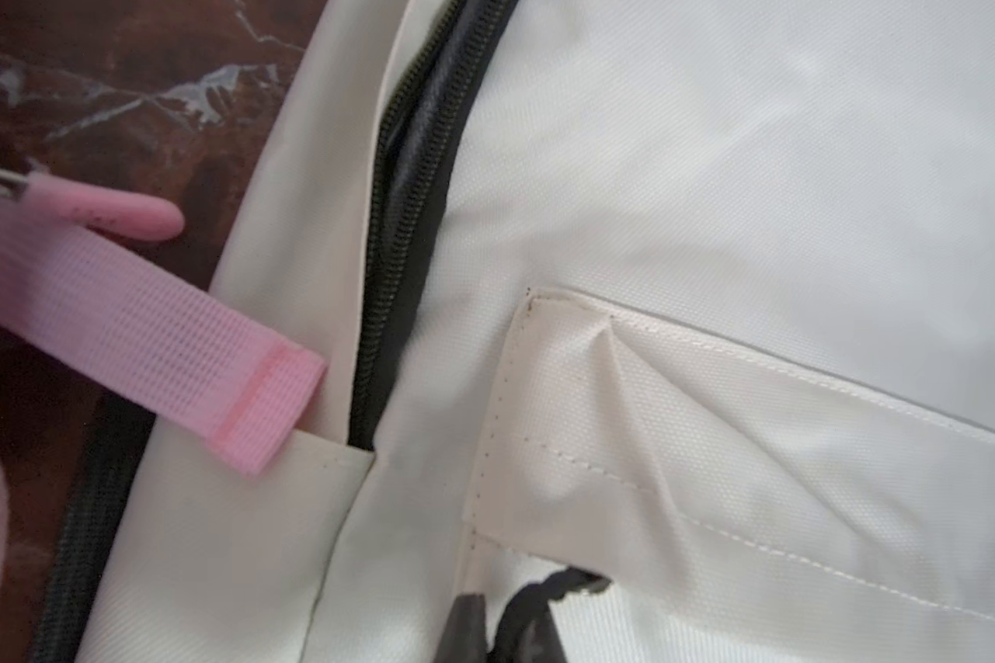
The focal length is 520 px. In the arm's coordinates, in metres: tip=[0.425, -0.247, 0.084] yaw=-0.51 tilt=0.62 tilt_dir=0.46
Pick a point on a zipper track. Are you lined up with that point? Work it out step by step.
Zipper track: at (389, 258)
Where the gripper would land if it went straight down: (459, 563)
Gap right in the picture ≈ -0.015 m
Gap up in the picture ≈ 0.066 m
Picture right, in the arm's axes = (cos(yaw), sin(yaw)) = (cos(-0.51), sin(-0.51)) = (0.873, -0.488)
Picture up, in the arm's axes = (-sin(yaw), cos(yaw)) = (0.488, 0.873)
Move = gap right * picture right + gap up * picture up = -0.015 * (0.873, -0.488) + 0.066 * (0.488, 0.873) = (0.019, 0.065) m
Target = tip + move = (0.425, -0.247) + (0.019, 0.065) = (0.444, -0.182) m
Distance to move = sqrt(0.019^2 + 0.065^2) = 0.068 m
Lined up (within 0.02 m)? 0.068 >= 0.02, so no
